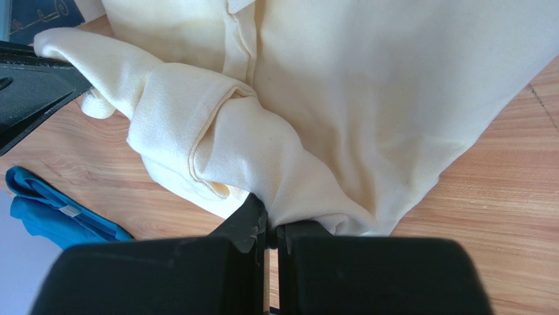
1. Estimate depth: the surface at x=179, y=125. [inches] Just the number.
5.0
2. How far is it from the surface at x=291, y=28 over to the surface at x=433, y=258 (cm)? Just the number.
12.2
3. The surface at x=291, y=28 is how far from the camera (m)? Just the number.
0.131
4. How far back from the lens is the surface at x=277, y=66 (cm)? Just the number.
14.5
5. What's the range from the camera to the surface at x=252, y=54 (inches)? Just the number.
5.5
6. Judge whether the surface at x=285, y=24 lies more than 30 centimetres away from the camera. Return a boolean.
False
